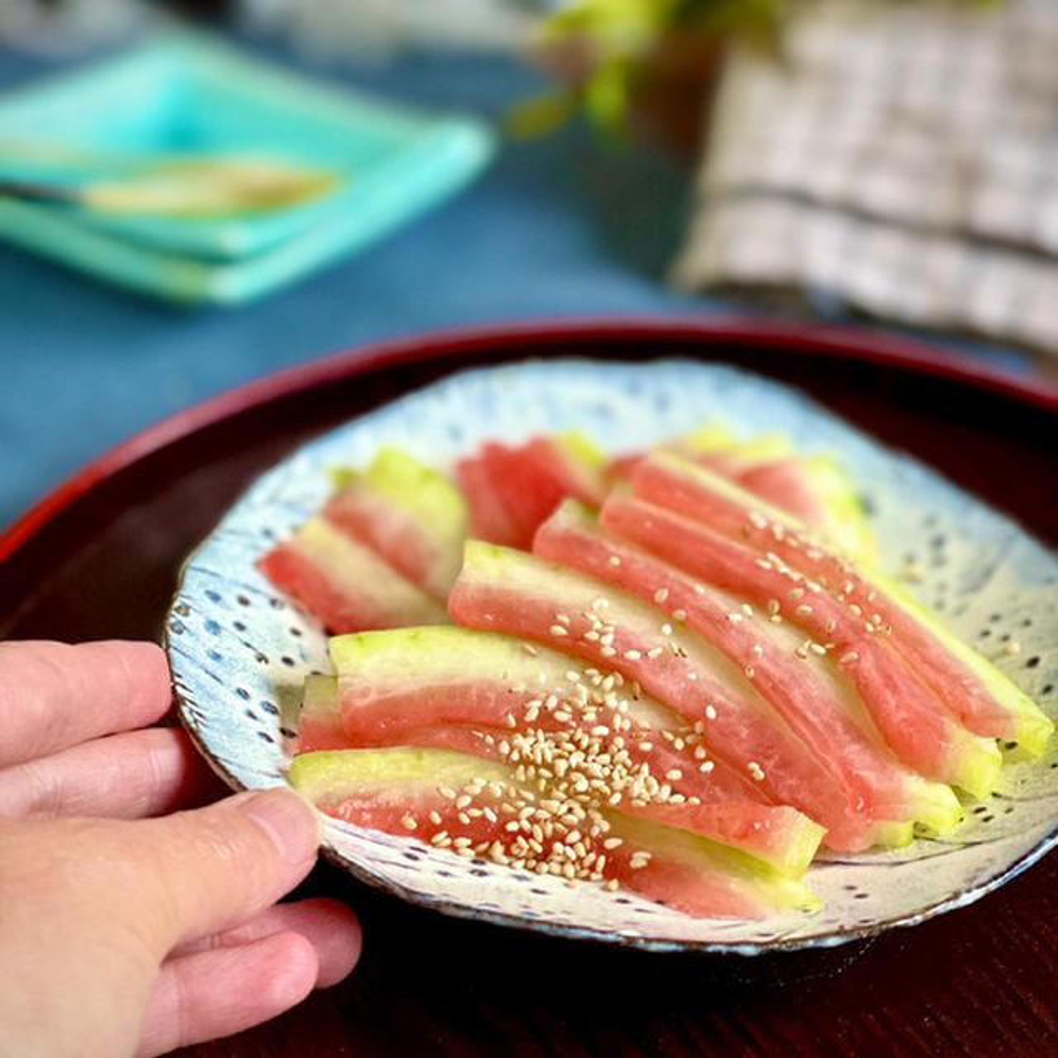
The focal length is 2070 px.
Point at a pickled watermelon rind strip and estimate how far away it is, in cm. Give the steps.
Location: (645, 835)
Edges: (298, 756), (819, 905)
Apparent size = sqrt((819 - 298)^2 + (905 - 756)^2) = 542 px
Real size ≈ 8.5 cm
Depth = focal length * real size / apparent size = 2070 * 8.5 / 542 = 32.5 cm
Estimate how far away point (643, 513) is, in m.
0.37
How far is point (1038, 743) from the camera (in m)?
0.34
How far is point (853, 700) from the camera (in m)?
0.34
